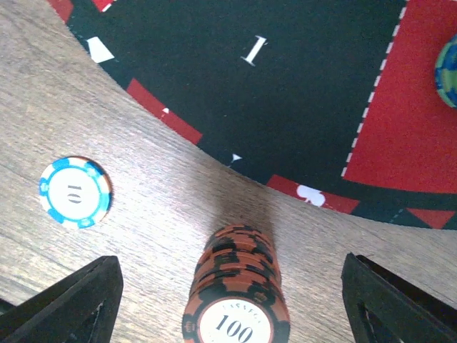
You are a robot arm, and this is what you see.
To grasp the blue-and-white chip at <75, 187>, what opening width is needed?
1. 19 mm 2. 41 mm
2
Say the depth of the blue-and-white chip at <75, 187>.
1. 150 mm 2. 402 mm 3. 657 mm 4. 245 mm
1
